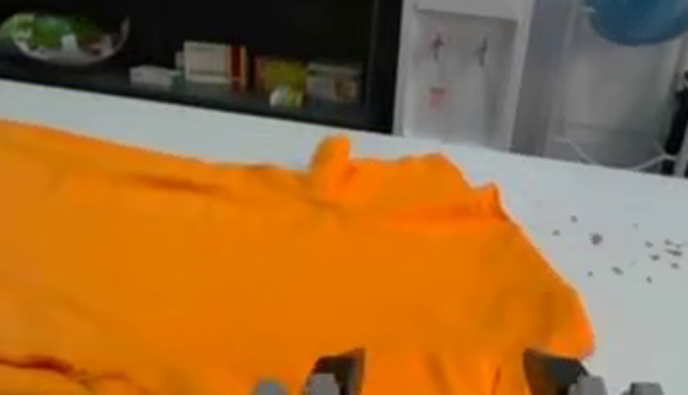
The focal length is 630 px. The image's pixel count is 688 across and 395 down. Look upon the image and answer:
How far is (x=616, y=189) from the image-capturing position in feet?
1.730

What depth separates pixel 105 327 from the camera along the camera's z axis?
1.101 feet

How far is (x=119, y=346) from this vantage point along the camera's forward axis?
32.2 centimetres

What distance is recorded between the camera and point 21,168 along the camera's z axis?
19.88 inches

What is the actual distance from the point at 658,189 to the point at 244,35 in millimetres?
1576

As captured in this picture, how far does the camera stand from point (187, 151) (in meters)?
0.558

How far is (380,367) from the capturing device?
1.030ft

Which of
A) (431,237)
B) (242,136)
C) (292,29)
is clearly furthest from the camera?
(292,29)

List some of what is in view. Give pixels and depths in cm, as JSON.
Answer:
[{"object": "shirt", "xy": [183, 247], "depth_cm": 41.1}]

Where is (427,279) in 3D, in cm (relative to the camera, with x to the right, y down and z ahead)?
(5.3, 5.1, 38.9)

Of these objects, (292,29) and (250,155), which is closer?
(250,155)

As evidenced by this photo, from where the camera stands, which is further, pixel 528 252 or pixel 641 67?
pixel 641 67

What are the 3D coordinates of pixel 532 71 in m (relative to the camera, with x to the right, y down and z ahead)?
(0.543, -0.360, 1.775)

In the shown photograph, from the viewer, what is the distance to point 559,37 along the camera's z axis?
5.662 feet

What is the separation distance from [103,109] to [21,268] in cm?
29.1

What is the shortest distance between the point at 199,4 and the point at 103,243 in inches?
64.99

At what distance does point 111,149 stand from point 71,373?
0.269 meters

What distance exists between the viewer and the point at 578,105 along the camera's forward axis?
1804 millimetres
